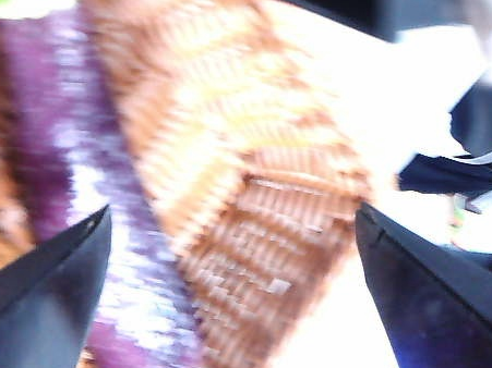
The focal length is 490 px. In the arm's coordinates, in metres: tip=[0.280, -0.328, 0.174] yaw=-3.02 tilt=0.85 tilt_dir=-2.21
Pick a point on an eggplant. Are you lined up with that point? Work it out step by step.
Eggplant: pixel (135, 324)
Where the gripper would land, going straight down: (234, 221)
Gap right in the picture ≈ -0.055 m
Gap up in the picture ≈ -0.012 m
Picture right, in the arm's axes = (cos(yaw), sin(yaw)) = (cos(-3.02), sin(-3.02)) = (-0.993, -0.121)
Picture up, in the arm's axes = (-sin(yaw), cos(yaw)) = (0.121, -0.993)
Move = gap right × picture right + gap up × picture up = -0.055 × (-0.993, -0.121) + (-0.012) × (0.121, -0.993) = (0.053, 0.019) m
Target = tip + move = (0.280, -0.328) + (0.053, 0.019) = (0.333, -0.309) m
Length of the move = √(0.053² + 0.019²) = 0.056 m
Lined up (within 0.02 m)? 0.056 ≥ 0.02, so no
